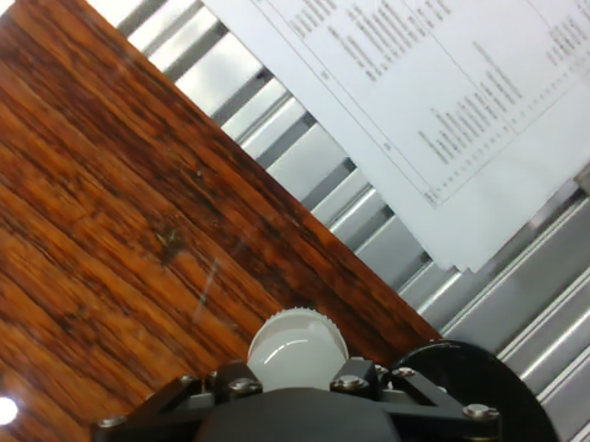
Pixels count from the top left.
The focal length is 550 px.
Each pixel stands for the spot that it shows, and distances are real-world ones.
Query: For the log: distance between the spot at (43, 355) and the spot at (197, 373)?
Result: 9.7 centimeters
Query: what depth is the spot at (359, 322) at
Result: 36.3 centimeters
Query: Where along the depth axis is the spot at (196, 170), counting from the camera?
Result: 35.5 centimeters
